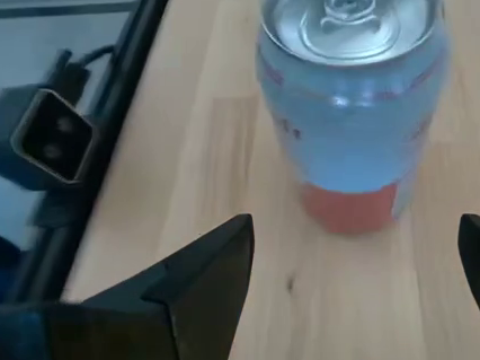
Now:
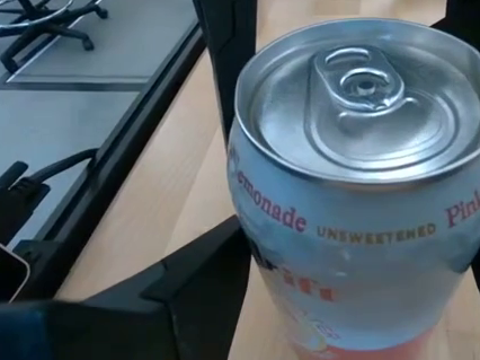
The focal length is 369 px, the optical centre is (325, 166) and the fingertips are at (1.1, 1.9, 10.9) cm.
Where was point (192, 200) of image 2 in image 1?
[203, 82]
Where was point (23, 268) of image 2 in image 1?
[90, 128]
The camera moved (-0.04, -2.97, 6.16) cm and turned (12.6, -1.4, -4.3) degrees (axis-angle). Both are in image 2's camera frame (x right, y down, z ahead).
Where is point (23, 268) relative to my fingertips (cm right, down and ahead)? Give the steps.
Same point in image 1: (90, 128)
Lens distortion: small
Without the rotation = (90, 128) rotated by (-12.6, 1.4, 4.3) degrees = (104, 192)
Parallax in x = 104 - 23 = 81 px
Pixels from centre = 104 - 325 = -221 px
Depth = (focal length * move right - pixels from centre * move ahead) / parallax = (369 * (-0.04) - (-221) * 6.16) / 81 = (-14.76 - (-1361.36)) / 81 = 1346.6 / 81 = 16.6 cm
Right of the camera: about -13.7 cm
Down from the camera: about 4.7 cm
Offset = (right, down, depth) - fingertips = (-13.7, 4.7, 16.6) - (1.1, 1.9, 10.9) = (-14.8, 2.8, 5.7) cm
Between the fingers? no
